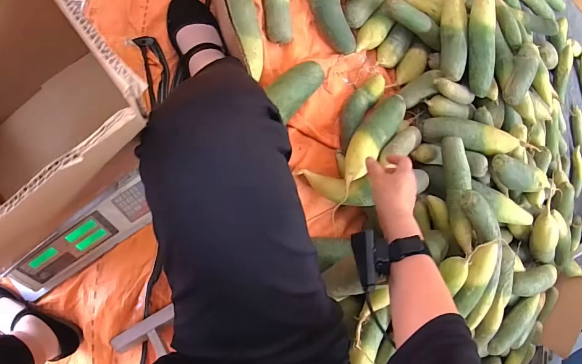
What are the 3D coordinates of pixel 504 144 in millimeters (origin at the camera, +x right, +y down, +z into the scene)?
(444, -90, 695)

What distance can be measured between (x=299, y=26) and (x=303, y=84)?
14.1 centimetres

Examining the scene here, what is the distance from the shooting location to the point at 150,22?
23.87 inches

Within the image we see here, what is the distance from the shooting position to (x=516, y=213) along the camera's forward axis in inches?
28.42

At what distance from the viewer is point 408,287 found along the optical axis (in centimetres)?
41.0

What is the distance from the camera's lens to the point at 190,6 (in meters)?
0.619

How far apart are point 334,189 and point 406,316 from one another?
31.5cm

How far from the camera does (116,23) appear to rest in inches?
23.08

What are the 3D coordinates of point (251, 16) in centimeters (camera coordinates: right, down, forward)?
(-5.5, -29.5, 63.1)

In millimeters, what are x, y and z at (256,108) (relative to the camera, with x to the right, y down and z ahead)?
(-23, -54, 276)

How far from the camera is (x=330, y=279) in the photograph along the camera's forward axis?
2.207ft

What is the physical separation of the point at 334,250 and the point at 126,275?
0.380 m

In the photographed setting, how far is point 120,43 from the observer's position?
57.2cm

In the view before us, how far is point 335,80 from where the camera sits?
0.736 meters

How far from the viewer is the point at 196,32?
573 mm
